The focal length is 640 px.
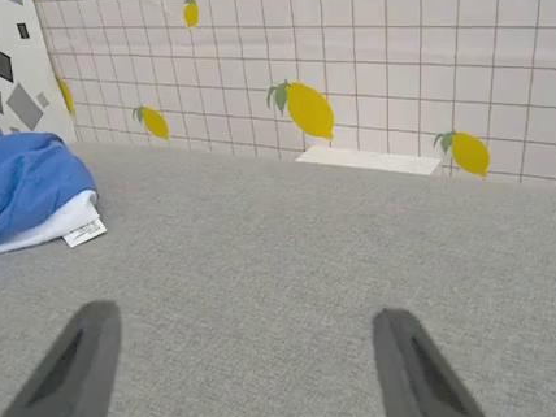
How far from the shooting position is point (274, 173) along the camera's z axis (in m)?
0.489

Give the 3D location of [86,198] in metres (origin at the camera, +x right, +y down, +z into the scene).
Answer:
(-0.123, -0.007, 0.410)

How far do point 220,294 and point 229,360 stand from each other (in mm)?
53

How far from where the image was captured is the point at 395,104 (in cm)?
96.3

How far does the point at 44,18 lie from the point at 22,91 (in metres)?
0.199

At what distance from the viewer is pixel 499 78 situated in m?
0.876

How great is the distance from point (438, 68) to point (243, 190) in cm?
54.5

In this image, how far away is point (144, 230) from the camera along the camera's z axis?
0.409m

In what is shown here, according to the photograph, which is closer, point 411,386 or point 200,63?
point 411,386

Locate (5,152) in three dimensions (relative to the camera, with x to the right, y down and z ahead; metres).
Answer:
(-0.190, -0.039, 0.440)

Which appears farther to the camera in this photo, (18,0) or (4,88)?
(4,88)

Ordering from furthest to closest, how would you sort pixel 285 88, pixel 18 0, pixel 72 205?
1. pixel 18 0
2. pixel 285 88
3. pixel 72 205

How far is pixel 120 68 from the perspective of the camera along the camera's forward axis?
1187mm

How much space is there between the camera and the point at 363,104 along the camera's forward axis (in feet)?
3.234

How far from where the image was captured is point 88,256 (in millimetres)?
385

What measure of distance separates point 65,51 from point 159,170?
832mm

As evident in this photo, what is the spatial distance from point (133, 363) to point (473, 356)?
0.495ft

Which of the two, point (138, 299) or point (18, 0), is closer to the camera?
point (138, 299)

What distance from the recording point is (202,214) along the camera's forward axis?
41.8 centimetres

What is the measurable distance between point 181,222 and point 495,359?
215mm

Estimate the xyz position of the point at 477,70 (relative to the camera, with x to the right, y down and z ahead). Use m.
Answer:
(0.260, -0.178, 0.886)

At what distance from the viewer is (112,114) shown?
4.120ft

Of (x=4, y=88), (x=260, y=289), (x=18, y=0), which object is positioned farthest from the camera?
(x=4, y=88)
